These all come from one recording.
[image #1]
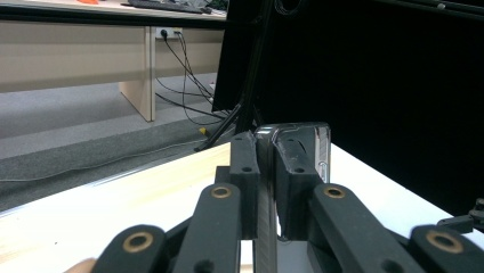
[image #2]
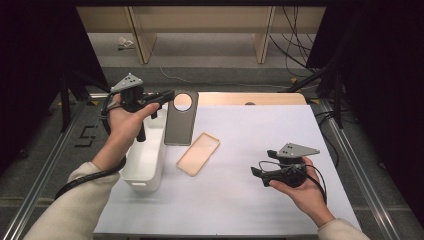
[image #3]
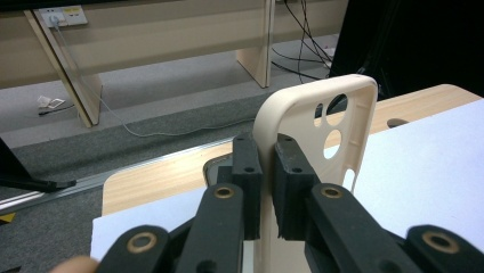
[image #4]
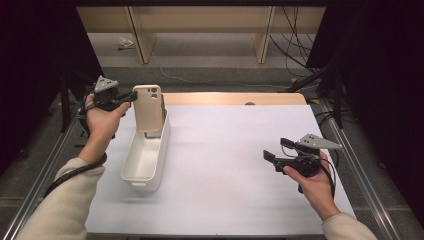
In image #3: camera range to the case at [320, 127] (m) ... 0.16
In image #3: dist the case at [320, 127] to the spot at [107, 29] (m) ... 1.45
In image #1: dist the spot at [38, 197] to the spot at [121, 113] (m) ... 0.83
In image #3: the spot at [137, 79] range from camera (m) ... 2.03
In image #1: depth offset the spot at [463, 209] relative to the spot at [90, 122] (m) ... -0.75
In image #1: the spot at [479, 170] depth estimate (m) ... 0.85
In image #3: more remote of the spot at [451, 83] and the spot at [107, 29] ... spot at [107, 29]
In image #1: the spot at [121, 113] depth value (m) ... 1.83
